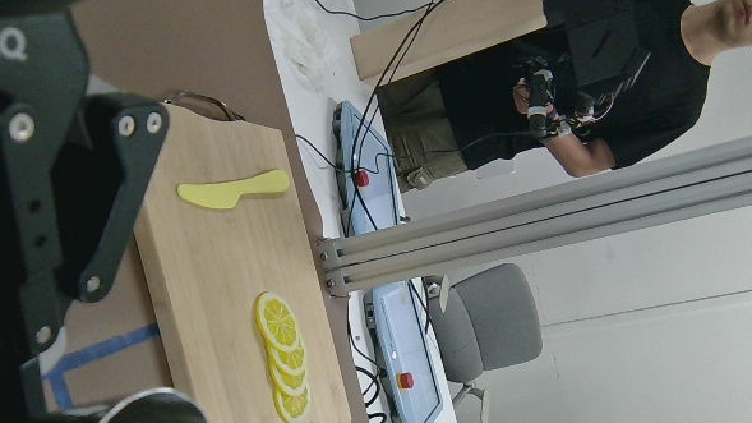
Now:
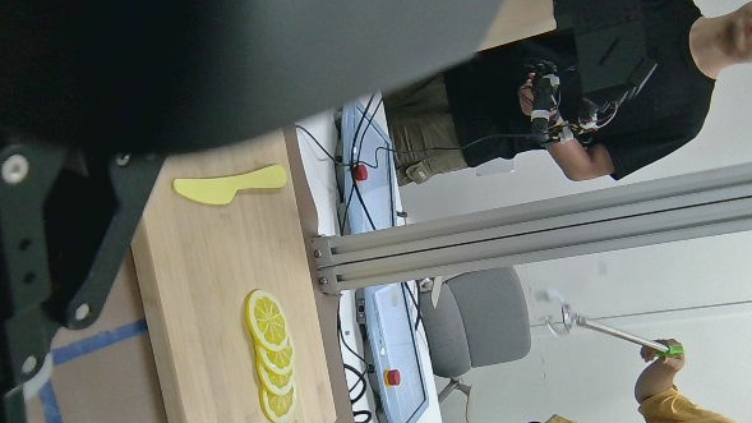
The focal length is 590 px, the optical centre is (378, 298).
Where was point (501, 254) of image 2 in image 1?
[506, 245]
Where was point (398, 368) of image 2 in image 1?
[411, 371]
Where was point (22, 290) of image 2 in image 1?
[33, 254]
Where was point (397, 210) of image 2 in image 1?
[400, 215]
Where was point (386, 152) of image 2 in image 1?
[386, 158]
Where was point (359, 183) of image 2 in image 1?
[361, 188]
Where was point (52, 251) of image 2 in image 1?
[64, 224]
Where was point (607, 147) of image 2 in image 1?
[606, 141]
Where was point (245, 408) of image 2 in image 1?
[260, 409]
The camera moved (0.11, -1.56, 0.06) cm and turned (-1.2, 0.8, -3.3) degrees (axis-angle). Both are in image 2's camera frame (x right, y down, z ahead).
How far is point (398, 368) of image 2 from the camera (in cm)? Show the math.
Match in image 1: (411, 371)
Lens distortion: small
Without the rotation = (411, 371) rotated by (1.2, -0.8, 3.3) degrees = (399, 360)
Shift in y = 360 - 368 = -8 px, too small to triangulate
Estimated depth: about 113.3 cm
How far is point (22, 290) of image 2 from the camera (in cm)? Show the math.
Match in image 1: (33, 254)
Lens distortion: small
Without the rotation = (33, 254) rotated by (1.2, -0.8, 3.3) degrees = (25, 221)
Shift in y = 221 - 290 = -69 px
Pixels from centre = 221 - 298 = -77 px
Depth = (focal length * move down - pixels from centre * move ahead) / shift = (590 * (-1.56) - (-77) * 0.06) / (-69) = (-920.4 - (-4.62)) / (-69) = -915.78 / (-69) = 13.3 cm
